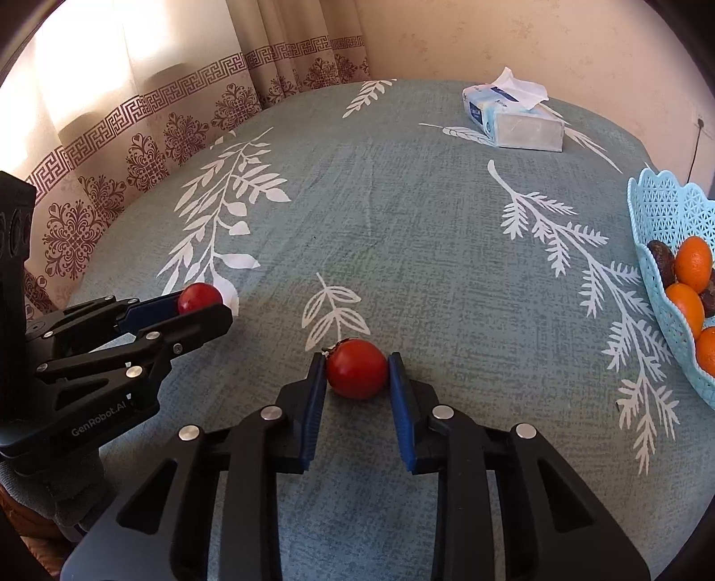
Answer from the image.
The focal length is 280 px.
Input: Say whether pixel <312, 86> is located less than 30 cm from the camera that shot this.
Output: no
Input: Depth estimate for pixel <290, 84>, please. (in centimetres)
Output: 54.9 cm
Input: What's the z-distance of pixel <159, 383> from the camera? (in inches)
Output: 3.3 in
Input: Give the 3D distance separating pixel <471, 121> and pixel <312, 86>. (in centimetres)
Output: 61.9 cm
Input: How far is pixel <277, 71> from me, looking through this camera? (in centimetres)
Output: 50.4 cm
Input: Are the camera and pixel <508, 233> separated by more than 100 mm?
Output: yes
